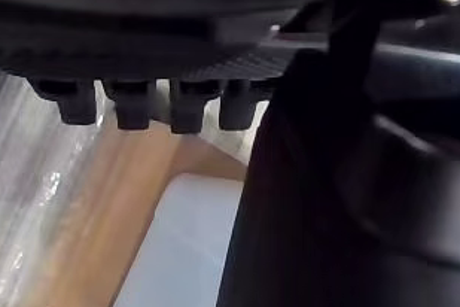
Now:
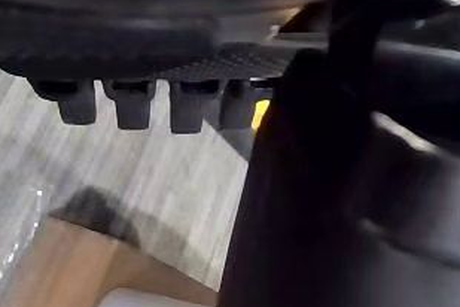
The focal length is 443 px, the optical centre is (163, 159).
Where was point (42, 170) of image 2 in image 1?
hidden
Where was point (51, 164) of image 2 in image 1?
hidden
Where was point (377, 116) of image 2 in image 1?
on the gripper
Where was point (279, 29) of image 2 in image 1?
on the gripper
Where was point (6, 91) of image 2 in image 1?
out of view
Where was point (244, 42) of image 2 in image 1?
on the gripper
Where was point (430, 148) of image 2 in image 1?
on the gripper
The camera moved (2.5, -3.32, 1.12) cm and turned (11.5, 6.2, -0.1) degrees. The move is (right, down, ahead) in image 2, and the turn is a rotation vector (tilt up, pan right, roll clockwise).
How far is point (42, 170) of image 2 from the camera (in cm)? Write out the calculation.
In image 1: hidden, so can't triangulate
Depth ≈ 76.6 cm
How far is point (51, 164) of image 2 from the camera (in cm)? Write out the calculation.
In image 1: hidden, so can't triangulate
Depth ≈ 77.7 cm
